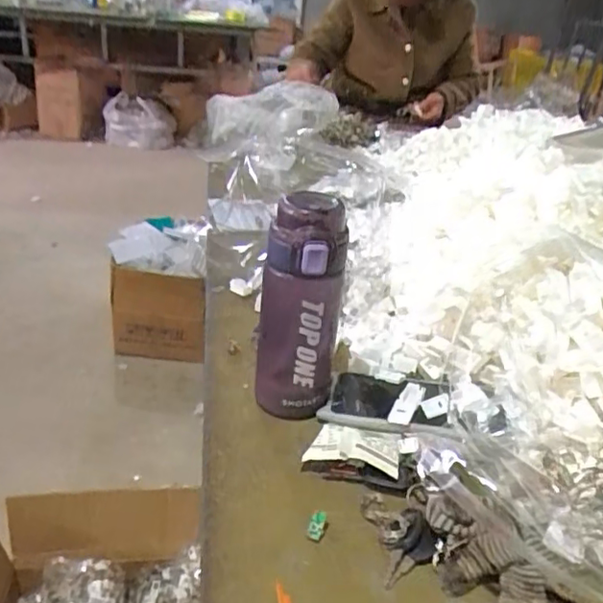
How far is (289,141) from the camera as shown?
62.9cm

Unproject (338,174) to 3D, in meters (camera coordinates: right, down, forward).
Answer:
(0.042, -0.145, 0.679)

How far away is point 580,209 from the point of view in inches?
25.53

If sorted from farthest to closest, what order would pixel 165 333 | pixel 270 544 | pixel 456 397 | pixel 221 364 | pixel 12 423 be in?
1. pixel 165 333
2. pixel 12 423
3. pixel 221 364
4. pixel 456 397
5. pixel 270 544

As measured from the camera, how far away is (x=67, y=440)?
150.4 cm

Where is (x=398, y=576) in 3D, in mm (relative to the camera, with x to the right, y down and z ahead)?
(69, 196, 424)

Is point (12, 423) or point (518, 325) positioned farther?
point (12, 423)

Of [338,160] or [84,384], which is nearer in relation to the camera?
[338,160]

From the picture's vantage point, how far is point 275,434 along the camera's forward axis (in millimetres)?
540

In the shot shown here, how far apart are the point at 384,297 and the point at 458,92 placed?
3.964 feet

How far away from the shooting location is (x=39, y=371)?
1688 mm

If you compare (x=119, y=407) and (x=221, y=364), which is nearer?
(x=221, y=364)

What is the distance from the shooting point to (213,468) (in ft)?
1.627

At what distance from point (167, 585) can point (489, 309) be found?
2.351 ft

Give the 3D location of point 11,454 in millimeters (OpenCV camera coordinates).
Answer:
(-721, 380, 1478)

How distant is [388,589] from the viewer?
1.367ft

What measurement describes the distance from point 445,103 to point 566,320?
51.92 inches

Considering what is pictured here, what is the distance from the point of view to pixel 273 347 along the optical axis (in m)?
0.540

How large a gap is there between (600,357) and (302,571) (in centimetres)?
32.9

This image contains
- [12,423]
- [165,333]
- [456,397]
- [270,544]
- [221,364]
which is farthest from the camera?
[165,333]

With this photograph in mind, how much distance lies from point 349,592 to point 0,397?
1.473 meters

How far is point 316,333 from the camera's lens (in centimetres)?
51.3

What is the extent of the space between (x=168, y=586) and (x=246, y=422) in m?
0.579
